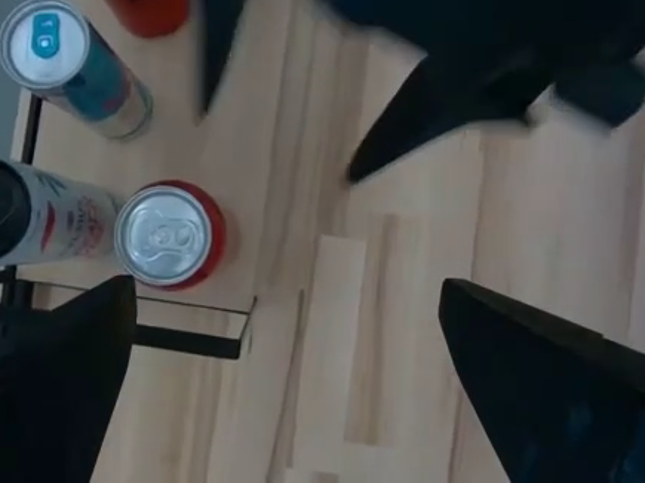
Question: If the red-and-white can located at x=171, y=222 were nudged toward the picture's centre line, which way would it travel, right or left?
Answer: Right.

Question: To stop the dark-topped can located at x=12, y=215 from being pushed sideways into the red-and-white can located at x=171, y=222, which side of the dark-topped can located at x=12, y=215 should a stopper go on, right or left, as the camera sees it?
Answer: Right.

